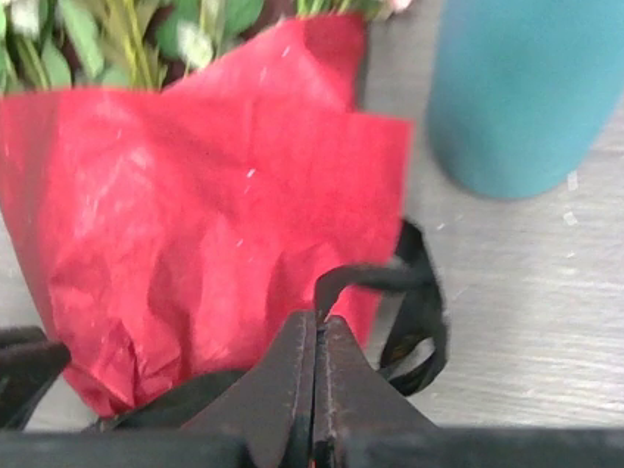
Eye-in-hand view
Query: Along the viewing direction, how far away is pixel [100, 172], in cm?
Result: approximately 34 cm
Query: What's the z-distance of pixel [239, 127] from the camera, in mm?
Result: approximately 349 mm
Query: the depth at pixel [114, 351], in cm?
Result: approximately 35 cm
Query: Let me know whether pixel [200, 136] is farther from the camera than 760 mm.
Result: no
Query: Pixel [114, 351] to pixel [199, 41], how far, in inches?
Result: approximately 7 in
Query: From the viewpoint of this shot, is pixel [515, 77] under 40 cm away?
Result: yes
